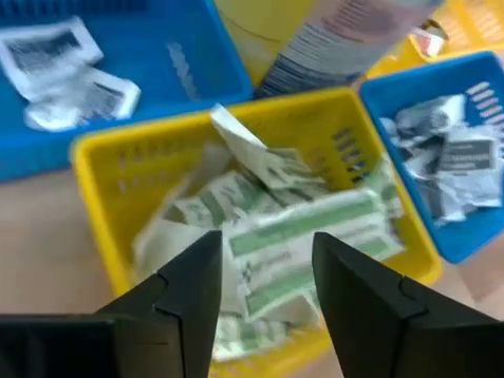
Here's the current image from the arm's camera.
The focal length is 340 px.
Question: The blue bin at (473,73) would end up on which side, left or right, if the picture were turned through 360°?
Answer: right

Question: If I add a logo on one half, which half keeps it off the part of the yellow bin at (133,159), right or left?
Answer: right

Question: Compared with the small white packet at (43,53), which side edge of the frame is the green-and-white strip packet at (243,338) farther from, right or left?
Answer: left

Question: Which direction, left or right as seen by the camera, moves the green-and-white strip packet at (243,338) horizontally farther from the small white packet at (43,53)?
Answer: right

